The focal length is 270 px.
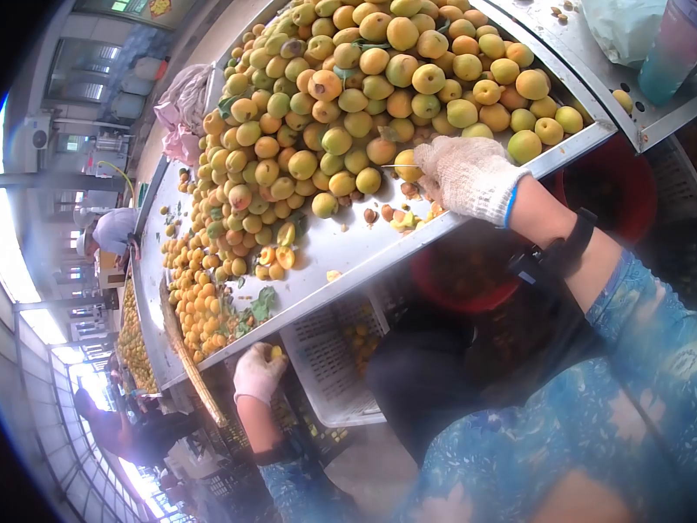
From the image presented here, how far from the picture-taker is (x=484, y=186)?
222 millimetres

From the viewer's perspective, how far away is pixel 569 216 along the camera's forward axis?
187 mm

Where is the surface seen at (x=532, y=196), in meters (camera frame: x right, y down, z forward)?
(0.164, -0.059, 0.197)

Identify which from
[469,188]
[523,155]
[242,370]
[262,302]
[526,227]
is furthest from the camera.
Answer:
[262,302]

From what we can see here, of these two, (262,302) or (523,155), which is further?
(262,302)

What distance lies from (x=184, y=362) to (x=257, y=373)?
667 mm

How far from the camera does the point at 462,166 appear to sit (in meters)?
0.23

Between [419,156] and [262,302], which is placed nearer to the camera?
[419,156]

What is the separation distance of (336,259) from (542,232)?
35.0 cm

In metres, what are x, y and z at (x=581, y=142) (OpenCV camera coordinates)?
(0.281, -0.149, 0.214)

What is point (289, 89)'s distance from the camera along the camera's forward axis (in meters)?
0.40

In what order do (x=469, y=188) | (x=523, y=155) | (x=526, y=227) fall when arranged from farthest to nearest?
(x=523, y=155) → (x=469, y=188) → (x=526, y=227)

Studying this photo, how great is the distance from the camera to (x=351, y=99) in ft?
1.13

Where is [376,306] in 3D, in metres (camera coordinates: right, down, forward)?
(0.061, 0.099, 0.581)

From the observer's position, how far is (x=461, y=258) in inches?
23.14

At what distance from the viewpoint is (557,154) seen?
235 millimetres

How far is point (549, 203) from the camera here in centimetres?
19.1

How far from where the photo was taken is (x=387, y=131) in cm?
37.7

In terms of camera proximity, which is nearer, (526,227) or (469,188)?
(526,227)

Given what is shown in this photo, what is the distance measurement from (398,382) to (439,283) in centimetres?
33.0

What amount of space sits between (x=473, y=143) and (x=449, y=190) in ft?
0.19

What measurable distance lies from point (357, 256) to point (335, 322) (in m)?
0.53

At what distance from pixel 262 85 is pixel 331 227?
31.1cm
